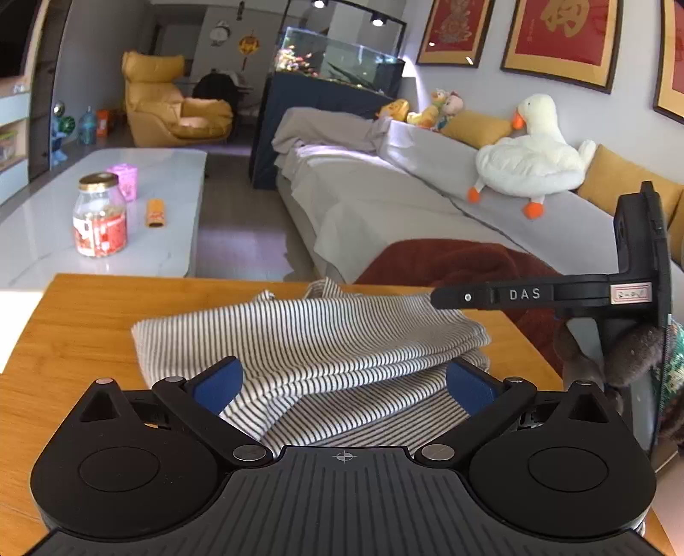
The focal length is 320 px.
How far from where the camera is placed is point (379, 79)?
7.059 feet

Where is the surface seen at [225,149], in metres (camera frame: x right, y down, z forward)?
(-1.304, -1.468, 3.163)

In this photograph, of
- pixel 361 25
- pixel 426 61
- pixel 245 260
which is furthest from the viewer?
pixel 361 25

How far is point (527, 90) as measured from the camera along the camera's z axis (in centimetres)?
118.1

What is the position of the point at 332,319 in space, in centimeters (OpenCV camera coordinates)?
(-0.9, 3.0, 26.2)

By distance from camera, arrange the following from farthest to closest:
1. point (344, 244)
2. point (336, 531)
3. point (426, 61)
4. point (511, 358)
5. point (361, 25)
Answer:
point (361, 25) > point (426, 61) > point (344, 244) > point (511, 358) > point (336, 531)

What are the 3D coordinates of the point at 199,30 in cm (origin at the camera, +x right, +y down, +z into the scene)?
(-256.2, -446.6, 389.4)

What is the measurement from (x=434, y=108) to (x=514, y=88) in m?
0.595

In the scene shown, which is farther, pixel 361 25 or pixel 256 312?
pixel 361 25

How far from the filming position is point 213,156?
278.4 cm

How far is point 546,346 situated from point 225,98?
359.5 centimetres

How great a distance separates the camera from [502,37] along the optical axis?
1227 mm

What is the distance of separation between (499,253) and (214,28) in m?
6.024

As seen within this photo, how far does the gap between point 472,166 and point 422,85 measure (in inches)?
43.48

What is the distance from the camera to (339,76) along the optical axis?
2041mm

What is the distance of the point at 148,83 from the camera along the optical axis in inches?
68.21

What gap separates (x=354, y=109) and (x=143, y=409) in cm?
239.7

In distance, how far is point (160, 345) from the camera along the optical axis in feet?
0.616

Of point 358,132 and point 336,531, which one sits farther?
point 358,132

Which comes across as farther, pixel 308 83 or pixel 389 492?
pixel 308 83

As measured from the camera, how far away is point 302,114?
188.5 cm

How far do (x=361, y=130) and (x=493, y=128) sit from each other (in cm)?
95.8

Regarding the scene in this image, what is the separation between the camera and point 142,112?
158.1 cm
